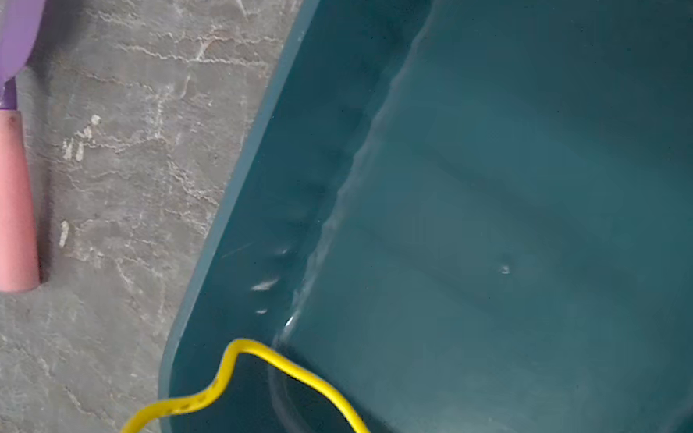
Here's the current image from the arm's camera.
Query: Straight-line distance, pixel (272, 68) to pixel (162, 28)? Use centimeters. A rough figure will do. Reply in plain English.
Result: The real-world distance between pixel (272, 68) and pixel (162, 28) is approximately 7 cm.
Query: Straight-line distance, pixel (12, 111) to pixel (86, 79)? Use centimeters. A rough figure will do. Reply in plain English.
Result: The real-world distance between pixel (12, 111) and pixel (86, 79) is approximately 5 cm.
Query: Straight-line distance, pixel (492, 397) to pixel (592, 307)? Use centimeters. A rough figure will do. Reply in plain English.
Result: The real-world distance between pixel (492, 397) and pixel (592, 307) is approximately 5 cm.
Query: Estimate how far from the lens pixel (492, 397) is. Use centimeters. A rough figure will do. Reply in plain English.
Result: Measured from the camera, pixel (492, 397) is 20 cm away.
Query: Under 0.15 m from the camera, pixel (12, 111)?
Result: No
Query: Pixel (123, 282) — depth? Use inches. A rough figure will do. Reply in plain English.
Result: From where the picture was taken, pixel (123, 282) is about 11 in away.
